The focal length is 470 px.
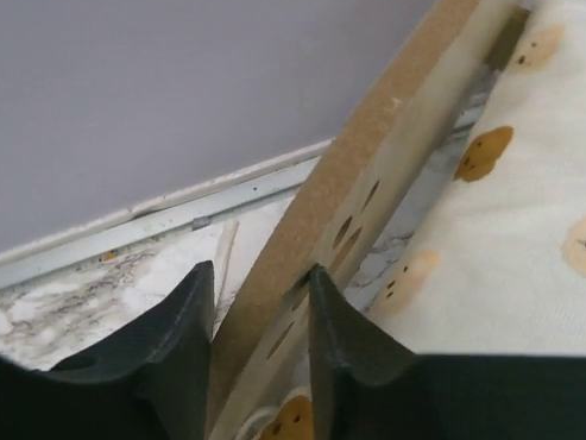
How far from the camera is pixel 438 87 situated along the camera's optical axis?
0.180m

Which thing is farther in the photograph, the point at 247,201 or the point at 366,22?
the point at 247,201

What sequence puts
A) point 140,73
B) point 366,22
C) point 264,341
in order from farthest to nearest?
point 366,22 > point 140,73 > point 264,341

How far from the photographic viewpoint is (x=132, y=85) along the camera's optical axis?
289mm

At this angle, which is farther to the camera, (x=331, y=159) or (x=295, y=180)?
(x=295, y=180)

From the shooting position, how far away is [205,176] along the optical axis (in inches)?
16.30

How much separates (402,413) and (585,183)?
18.2 cm

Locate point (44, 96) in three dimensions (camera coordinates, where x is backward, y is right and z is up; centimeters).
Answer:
(-26.9, -14.7, 7.3)

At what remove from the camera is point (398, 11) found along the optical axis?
32.4cm

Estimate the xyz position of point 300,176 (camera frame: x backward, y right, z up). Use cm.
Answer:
(-42.8, 0.6, 4.0)

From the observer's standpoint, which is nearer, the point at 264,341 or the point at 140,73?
the point at 264,341

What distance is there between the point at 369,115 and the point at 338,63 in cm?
21.7

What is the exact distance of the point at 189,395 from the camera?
0.288 feet

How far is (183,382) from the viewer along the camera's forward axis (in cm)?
8.3

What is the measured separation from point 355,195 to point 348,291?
0.234 m

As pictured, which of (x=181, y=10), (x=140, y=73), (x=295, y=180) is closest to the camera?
(x=181, y=10)

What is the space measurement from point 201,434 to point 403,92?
0.116 metres

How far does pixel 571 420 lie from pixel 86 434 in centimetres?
4.5

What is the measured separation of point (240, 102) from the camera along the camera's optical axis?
345mm

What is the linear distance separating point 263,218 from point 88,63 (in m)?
0.194

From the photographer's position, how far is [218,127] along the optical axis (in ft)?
1.187

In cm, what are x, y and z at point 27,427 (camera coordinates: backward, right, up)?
(-3.8, -2.2, -1.7)

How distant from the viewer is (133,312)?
1.226 ft
